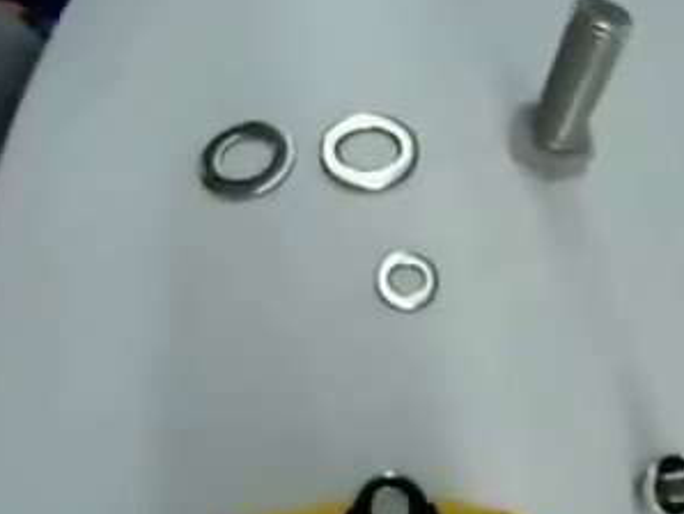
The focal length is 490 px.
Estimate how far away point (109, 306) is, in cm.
14.4
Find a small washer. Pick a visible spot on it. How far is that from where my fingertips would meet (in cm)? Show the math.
Where the fingertips would meet: pixel (385, 510), depth ≈ 12.5 cm
Small washer: pixel (361, 122), depth ≈ 17.1 cm
Forward = object depth - fingertip depth = 17.1 - 12.5 = 4.6 cm
Right of the fingertips ≈ -0.8 cm
Down from the fingertips ≈ -12.2 cm
Distance = √(forward² + right² + down²) = √(4.6² + (-0.8)² + (-12.2)²) = 13.1 cm
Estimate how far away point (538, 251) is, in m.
0.15
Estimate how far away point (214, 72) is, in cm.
18.8
